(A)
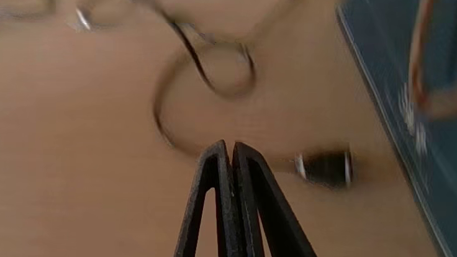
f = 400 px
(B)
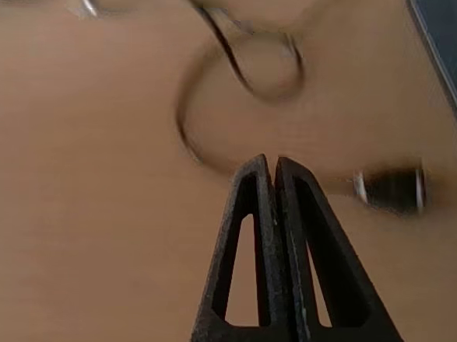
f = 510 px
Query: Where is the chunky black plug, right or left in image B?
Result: right
